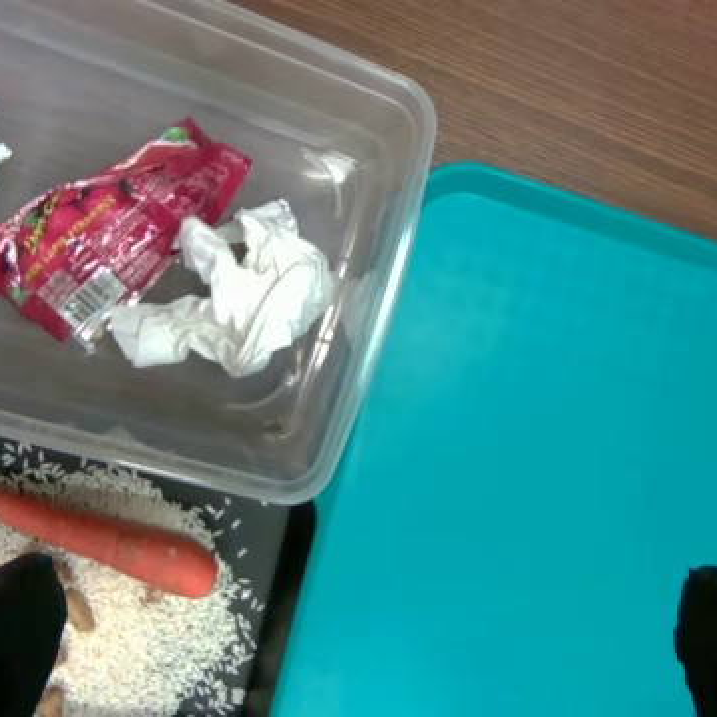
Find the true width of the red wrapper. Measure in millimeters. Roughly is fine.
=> ~58 millimeters.
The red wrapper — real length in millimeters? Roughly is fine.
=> ~124 millimeters.
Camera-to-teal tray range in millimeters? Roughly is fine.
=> ~401 millimeters.
